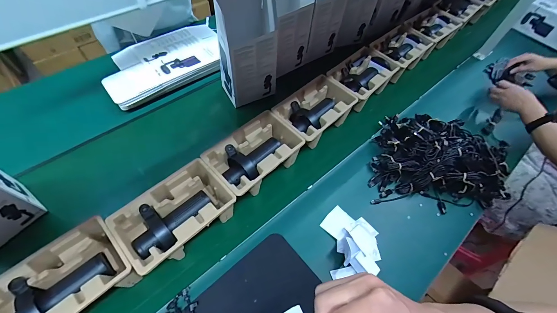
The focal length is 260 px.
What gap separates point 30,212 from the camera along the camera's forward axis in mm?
574

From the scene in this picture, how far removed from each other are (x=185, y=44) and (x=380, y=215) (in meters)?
0.849

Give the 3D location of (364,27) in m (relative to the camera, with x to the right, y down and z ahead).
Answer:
(0.339, -0.508, 1.016)

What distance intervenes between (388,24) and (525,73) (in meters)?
0.602

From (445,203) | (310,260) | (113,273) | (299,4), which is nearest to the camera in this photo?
(113,273)

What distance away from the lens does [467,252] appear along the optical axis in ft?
3.862

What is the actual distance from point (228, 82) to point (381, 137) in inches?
19.22

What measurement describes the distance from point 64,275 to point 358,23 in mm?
1123

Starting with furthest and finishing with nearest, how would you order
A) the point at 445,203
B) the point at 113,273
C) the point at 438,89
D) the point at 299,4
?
the point at 438,89
the point at 299,4
the point at 445,203
the point at 113,273

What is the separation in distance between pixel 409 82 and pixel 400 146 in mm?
697

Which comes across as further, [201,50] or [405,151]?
[201,50]

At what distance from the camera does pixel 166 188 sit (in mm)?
571

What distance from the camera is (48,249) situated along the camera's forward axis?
0.478 m

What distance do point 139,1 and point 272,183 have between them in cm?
60.0

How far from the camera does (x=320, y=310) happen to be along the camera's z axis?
0.220 meters

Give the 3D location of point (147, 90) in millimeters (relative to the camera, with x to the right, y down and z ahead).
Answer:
(-399, -203, 787)

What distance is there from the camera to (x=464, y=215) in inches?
26.44

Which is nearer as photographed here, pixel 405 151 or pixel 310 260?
pixel 310 260

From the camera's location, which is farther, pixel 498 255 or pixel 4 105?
pixel 498 255

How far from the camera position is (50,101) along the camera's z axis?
2.424ft

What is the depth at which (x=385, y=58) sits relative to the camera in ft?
2.789

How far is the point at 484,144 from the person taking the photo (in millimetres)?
687

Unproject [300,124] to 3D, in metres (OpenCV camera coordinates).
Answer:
(0.062, -0.088, 0.718)
